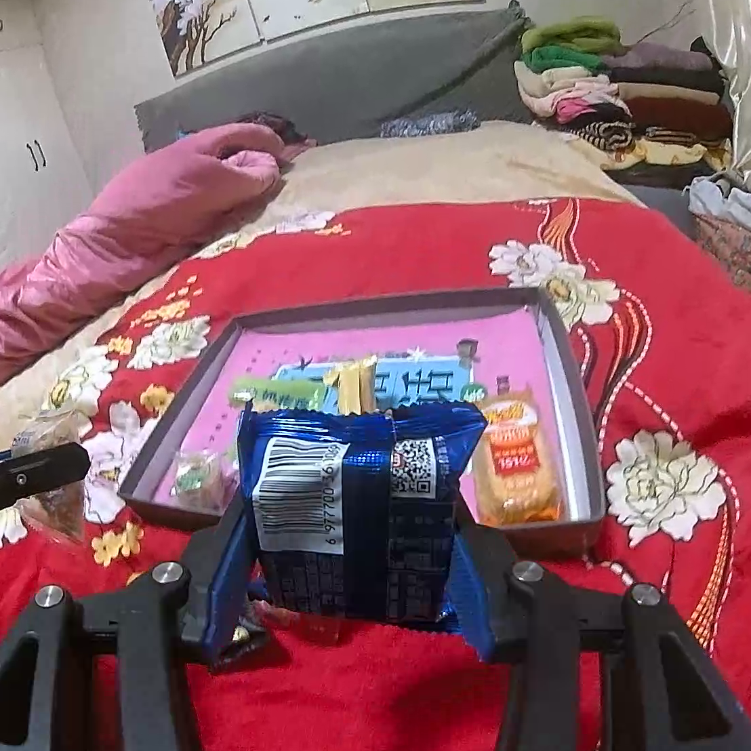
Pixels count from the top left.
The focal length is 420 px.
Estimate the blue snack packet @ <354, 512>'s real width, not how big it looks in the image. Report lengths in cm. I'd estimate 4.8 centimeters.
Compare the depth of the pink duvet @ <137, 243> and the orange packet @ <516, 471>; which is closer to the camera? Pretty sure it's the orange packet.
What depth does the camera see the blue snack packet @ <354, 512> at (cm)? Depth: 9.4 centimeters.
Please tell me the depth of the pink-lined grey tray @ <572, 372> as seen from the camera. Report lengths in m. 0.251 meters.
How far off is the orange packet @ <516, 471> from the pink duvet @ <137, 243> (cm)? 80.6 centimeters or so.
